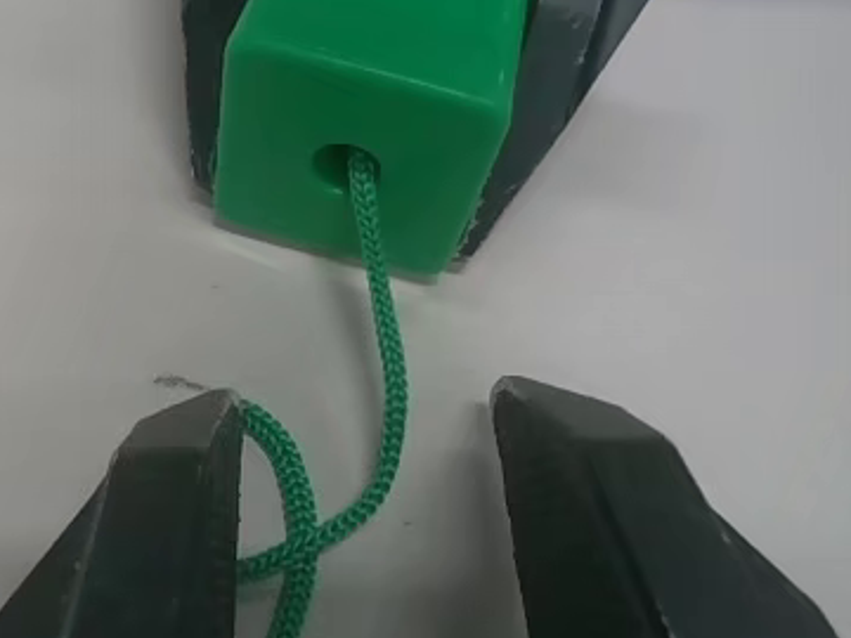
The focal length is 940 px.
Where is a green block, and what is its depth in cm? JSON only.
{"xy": [377, 36], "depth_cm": 9.5}
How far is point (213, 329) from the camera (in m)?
0.113
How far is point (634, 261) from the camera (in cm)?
12.4
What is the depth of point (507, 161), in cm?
10.6
